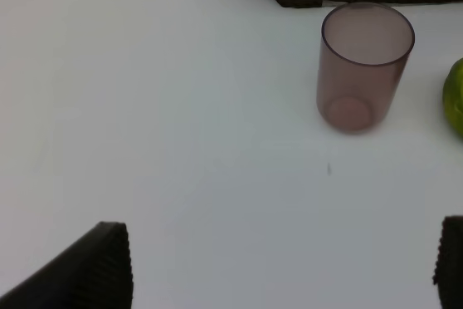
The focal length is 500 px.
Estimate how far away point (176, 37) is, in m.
0.506
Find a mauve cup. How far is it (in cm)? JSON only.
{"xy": [367, 41], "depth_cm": 39.4}
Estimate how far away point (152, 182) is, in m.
0.407
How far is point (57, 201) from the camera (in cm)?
39.6
